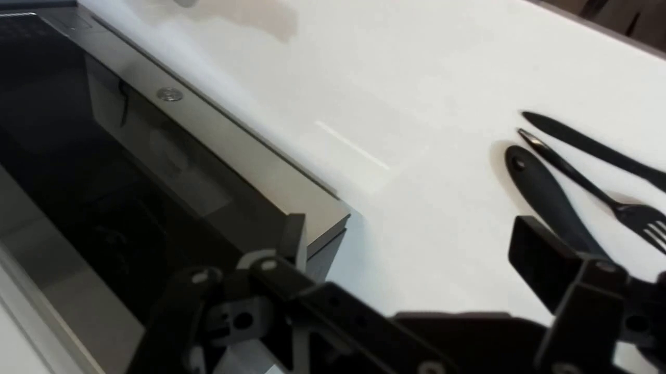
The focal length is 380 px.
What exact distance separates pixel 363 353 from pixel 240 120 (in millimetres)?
495

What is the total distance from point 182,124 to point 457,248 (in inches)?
14.32

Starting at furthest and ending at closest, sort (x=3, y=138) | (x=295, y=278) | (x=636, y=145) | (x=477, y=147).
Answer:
(x=3, y=138) > (x=477, y=147) > (x=636, y=145) > (x=295, y=278)

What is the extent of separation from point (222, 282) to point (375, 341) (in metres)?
0.052

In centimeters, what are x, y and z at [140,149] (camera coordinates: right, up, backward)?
(-22.3, 4.4, -43.6)

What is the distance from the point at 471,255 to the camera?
39.8 cm

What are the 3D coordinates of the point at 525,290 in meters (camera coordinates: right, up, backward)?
(0.188, -0.101, -0.378)

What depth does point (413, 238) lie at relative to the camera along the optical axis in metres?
0.434

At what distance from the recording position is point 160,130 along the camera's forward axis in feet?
1.538

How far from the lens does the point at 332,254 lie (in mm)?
478

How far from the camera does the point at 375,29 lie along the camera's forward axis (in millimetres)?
361

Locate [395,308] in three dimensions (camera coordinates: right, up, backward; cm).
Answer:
(7.8, -15.8, -50.2)

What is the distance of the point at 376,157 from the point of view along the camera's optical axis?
0.418 m

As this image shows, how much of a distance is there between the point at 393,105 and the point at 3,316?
536 mm

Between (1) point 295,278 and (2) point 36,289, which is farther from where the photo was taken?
(2) point 36,289

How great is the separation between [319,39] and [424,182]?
18.6 cm

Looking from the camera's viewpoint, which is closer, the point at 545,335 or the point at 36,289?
the point at 545,335

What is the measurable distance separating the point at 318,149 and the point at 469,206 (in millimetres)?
189

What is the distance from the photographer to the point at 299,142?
18.89 inches

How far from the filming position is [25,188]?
0.353 m

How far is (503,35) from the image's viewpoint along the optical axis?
300mm

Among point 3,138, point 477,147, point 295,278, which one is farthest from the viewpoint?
point 3,138

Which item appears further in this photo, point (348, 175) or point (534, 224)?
point (348, 175)
